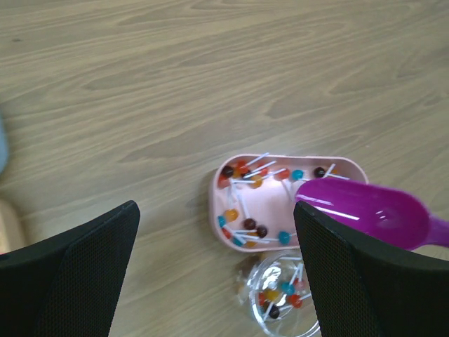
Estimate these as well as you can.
Q1. How far does the arm still need to advance before the fingertips are even with the scoop handle? Answer in millimeters. Answer in a sentence.
A1. The scoop handle lies ahead of the gripper tips, along the gripper axis, by 25 millimetres.

Q2. if the hand moves 65 millimetres straight ahead, does it still fall short of the shallow pink tray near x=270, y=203
(Y/N)
A2. Y.

Q3. Estimate the distance from the fingertips to the magenta scoop. Answer in millimeters. Answer in a sentence.
A3. The magenta scoop is located 190 millimetres from the end effector's fingertips.

Q4. Operator question: is the shallow pink tray to the gripper's left in this view? (Y/N)
A4. N.

Q5. Would you need to slide right to line up with the scoop handle? (Y/N)
A5. Y.

